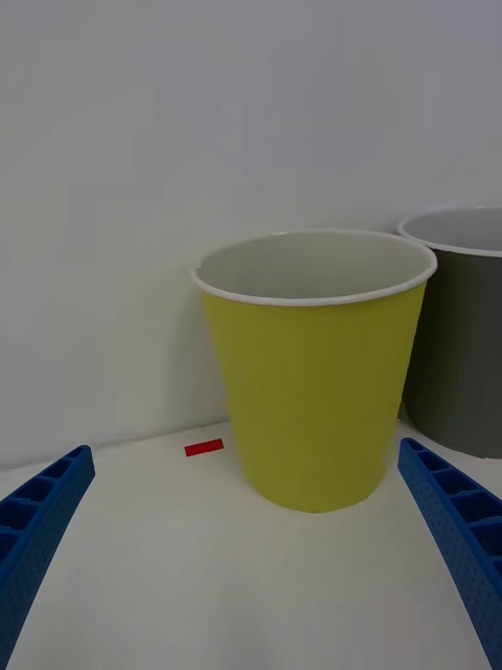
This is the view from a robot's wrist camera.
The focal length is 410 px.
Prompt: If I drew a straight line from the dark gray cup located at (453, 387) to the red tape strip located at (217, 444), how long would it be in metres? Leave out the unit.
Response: 0.27

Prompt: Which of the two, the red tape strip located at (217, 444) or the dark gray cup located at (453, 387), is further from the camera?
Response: red tape strip

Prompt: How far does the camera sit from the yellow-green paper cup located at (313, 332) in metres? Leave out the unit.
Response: 0.29

